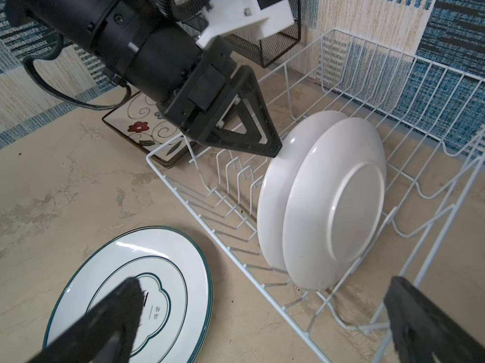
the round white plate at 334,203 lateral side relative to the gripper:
right
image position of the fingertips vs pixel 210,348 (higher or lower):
higher
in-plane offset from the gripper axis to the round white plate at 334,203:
3 in right, 3 in down
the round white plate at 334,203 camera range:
10 in
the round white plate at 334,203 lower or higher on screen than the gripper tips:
higher
